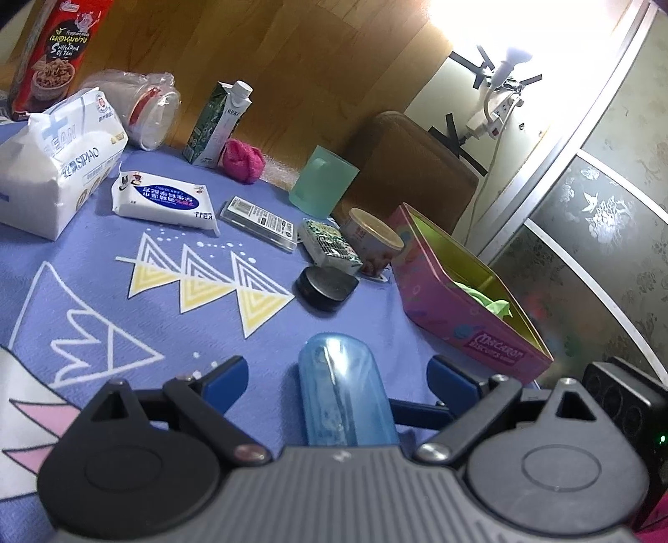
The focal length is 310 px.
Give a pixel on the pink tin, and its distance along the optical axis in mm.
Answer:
(467, 329), 372 mm

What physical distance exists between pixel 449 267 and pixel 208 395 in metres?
0.647

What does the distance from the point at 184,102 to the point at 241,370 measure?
0.467m

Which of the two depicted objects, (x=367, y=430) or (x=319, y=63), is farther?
(x=319, y=63)

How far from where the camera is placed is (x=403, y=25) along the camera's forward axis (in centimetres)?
39.5

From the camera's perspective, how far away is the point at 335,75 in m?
0.442

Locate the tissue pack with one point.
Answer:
(54, 166)

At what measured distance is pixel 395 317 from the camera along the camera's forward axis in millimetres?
345

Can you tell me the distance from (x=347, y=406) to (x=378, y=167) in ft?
1.664

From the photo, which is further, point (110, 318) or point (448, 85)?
point (448, 85)

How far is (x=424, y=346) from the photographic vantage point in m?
0.337

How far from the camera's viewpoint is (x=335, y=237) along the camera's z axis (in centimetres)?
36.2

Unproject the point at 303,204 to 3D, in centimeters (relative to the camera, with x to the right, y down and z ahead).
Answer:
(-5.9, -12.4, 45.8)

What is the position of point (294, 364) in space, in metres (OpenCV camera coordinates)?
(-0.033, 0.053, 0.206)

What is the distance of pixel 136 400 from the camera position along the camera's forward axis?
75 millimetres

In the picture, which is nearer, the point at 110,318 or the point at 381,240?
the point at 110,318

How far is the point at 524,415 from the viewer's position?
81mm

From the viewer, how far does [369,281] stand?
0.380 meters

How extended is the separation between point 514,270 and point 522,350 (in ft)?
1.418
